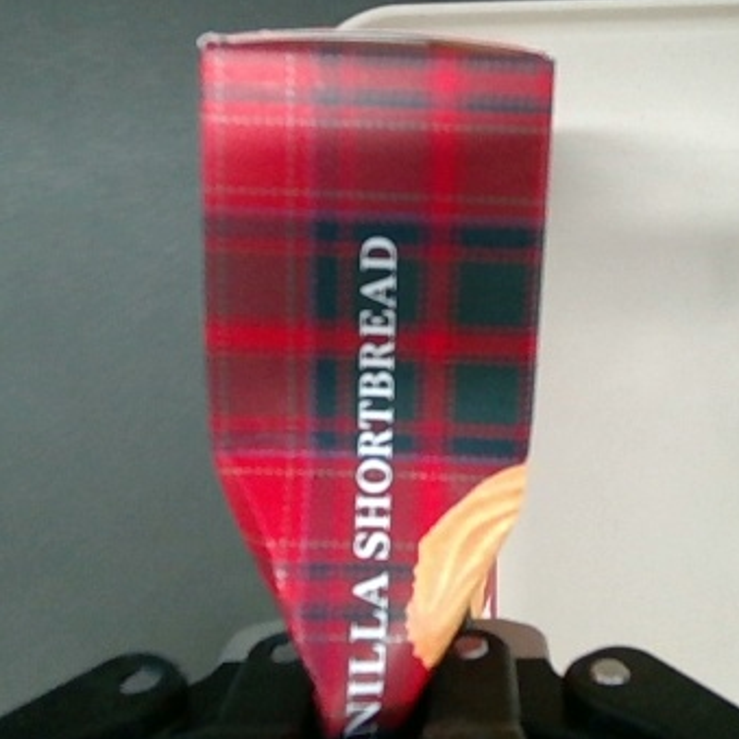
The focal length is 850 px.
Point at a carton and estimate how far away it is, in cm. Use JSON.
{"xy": [397, 696], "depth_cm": 10.5}
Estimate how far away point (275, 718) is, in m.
0.097
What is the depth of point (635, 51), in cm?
27.8
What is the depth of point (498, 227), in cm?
9.8
